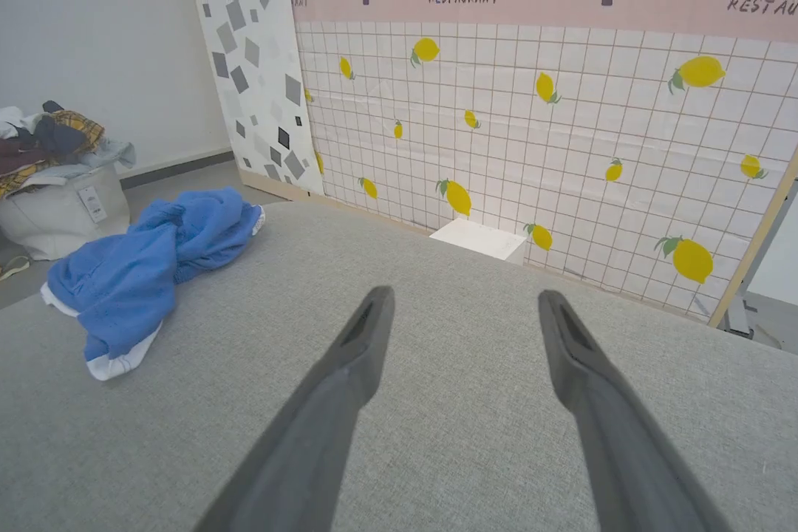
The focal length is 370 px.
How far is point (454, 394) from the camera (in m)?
0.26
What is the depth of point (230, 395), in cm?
26.4
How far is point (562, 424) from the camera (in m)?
0.25
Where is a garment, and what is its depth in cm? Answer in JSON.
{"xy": [139, 276], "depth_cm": 31.6}
